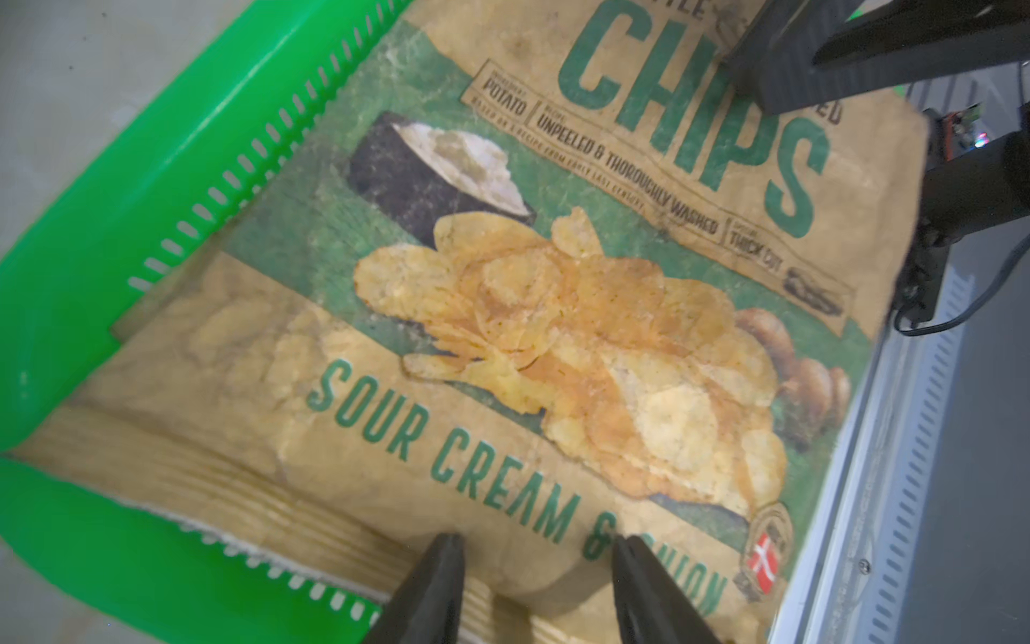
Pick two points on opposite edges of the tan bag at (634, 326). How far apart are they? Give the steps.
Physical size ≈ 19.3 cm
Edges: (270, 186), (846, 408)
Size in pixels = √((846 - 270)² + (408 - 186)²) = 617 px
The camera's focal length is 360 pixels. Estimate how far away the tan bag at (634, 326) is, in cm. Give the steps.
Distance from the camera = focal length × physical size / size in pixels = 360 × 19.3 / 617 = 11.3 cm
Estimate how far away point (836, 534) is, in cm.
27.4
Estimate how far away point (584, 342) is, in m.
0.106
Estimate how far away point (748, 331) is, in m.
0.115
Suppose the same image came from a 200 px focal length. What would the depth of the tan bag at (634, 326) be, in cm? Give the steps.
Distance from the camera = focal length × physical size / size in pixels = 200 × 19.3 / 617 = 6.3 cm
